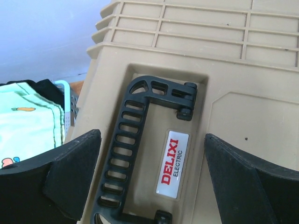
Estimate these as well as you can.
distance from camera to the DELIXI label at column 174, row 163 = 15.7 cm.
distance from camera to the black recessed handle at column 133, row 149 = 15.3 cm.
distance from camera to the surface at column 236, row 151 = 10.3 cm.
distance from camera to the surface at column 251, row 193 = 7.7 cm.
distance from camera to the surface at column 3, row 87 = 31.6 cm.
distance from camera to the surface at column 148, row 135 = 16.1 cm.
